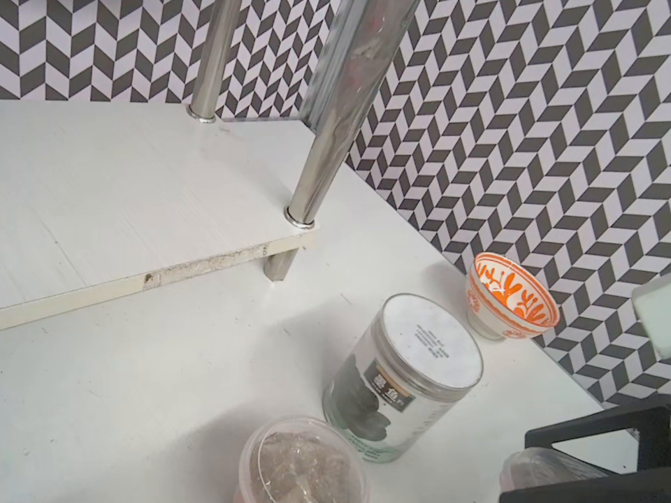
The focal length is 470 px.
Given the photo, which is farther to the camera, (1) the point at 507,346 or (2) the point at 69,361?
(1) the point at 507,346

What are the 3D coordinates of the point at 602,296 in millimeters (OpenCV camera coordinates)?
(336, 61, 654)

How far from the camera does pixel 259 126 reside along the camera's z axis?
2.312 ft

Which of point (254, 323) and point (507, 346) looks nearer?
point (254, 323)

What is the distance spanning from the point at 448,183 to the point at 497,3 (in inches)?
8.28

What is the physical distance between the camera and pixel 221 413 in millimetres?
327

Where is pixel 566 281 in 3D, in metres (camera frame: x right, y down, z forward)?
(0.300, 0.045, 0.675)

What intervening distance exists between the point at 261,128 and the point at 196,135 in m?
0.236

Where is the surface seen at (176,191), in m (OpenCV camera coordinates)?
(-0.132, -0.044, 0.387)

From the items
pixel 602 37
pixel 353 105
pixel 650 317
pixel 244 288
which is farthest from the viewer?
pixel 602 37

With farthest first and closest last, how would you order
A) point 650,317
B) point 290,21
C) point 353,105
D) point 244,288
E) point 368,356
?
1. point 290,21
2. point 244,288
3. point 353,105
4. point 368,356
5. point 650,317

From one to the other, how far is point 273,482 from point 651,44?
0.608 m

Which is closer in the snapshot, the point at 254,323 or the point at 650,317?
the point at 650,317

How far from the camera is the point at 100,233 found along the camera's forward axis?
308 mm

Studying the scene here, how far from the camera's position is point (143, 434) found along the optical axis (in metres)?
0.285

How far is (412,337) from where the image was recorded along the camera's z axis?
33.4 cm

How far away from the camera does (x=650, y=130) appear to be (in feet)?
2.013

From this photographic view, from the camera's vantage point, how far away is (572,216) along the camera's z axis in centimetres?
66.3

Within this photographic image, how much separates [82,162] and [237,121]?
34.3 centimetres

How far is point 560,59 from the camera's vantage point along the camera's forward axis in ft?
2.142

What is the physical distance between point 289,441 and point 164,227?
0.578 ft

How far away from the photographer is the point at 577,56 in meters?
0.644

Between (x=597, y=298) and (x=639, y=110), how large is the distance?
0.209m
